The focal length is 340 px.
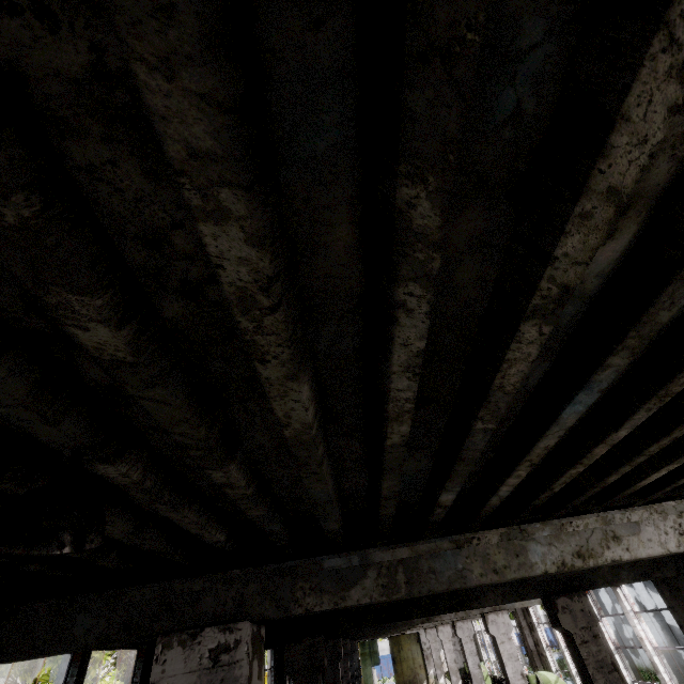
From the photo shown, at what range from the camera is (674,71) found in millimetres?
752

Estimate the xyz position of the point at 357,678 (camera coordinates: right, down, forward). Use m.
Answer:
(1.10, 23.80, 24.22)

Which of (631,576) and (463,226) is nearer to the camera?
(463,226)

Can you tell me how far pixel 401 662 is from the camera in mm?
29359

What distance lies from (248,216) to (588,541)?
14.1 feet

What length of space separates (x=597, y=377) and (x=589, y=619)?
9.15m

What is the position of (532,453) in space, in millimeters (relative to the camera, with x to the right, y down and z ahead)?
(1347, 788, 2414)

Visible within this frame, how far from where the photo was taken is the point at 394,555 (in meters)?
3.32

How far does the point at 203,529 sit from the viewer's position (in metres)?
2.77

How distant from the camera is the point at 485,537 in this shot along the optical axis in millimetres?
3346

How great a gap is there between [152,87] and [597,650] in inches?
434

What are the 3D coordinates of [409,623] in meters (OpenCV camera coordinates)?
(2.44, 10.11, 12.27)

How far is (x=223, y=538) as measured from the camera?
309cm

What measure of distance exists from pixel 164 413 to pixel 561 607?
10.0 metres

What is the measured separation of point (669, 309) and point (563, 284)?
0.58 meters

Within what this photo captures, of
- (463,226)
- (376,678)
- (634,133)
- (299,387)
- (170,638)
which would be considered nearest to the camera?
(634,133)

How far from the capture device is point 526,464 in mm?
2566

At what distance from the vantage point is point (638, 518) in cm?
341

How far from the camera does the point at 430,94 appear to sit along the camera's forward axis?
2.39ft

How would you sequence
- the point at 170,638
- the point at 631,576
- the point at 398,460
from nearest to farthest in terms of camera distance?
the point at 398,460, the point at 170,638, the point at 631,576

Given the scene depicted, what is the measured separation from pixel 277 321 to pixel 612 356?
1549 mm

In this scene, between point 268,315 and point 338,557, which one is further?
point 338,557

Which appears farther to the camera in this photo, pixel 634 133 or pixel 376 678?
pixel 376 678
